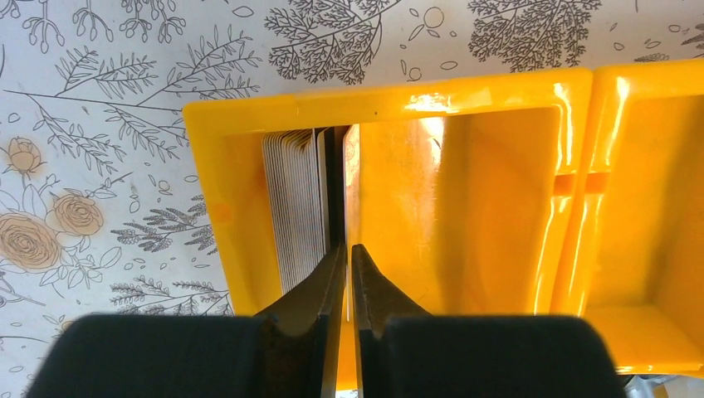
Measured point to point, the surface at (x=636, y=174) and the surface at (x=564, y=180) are 12 cm apart.
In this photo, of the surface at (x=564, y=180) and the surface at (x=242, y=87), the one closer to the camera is the surface at (x=564, y=180).
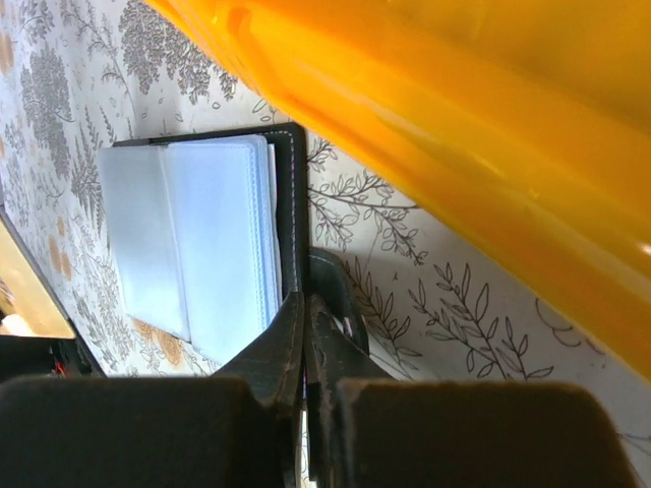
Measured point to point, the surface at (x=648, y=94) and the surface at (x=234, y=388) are 9 cm apart.
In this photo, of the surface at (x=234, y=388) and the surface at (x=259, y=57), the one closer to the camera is the surface at (x=234, y=388).
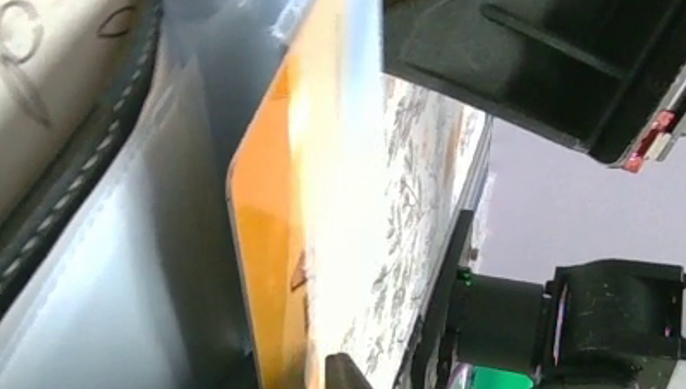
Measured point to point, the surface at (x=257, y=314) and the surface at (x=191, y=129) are 3 cm apart.
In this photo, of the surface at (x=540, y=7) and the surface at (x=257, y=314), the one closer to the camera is the surface at (x=257, y=314).
